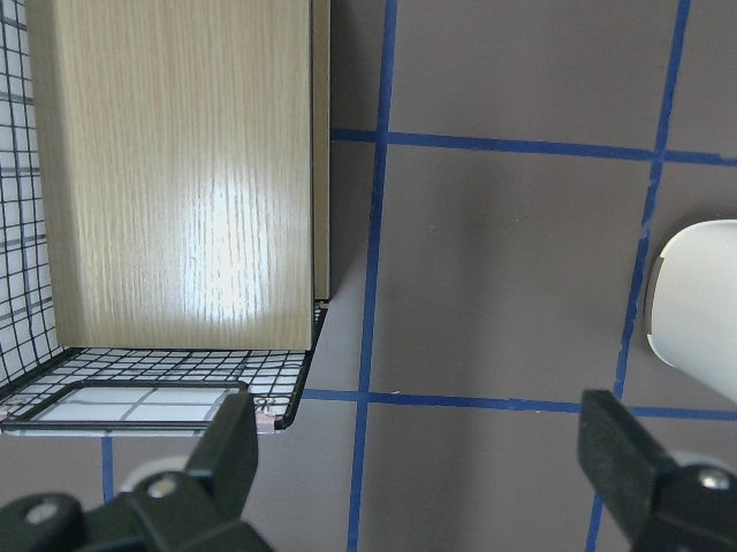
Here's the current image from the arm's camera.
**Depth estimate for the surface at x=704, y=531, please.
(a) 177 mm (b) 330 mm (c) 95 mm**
(c) 95 mm

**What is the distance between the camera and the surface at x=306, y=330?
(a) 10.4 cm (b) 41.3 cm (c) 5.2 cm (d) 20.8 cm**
(b) 41.3 cm

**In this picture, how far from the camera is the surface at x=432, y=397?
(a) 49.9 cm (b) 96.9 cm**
(a) 49.9 cm

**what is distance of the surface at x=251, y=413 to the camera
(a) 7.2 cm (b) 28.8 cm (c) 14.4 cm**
(c) 14.4 cm

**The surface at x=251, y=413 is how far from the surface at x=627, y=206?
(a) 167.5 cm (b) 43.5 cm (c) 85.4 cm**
(b) 43.5 cm

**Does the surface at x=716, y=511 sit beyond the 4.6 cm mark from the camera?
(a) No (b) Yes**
(b) Yes

